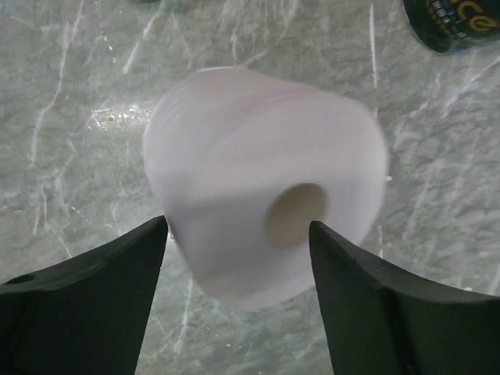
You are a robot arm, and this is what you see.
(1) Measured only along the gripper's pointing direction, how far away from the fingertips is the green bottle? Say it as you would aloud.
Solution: fourteen centimetres
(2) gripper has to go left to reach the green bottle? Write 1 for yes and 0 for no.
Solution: 0
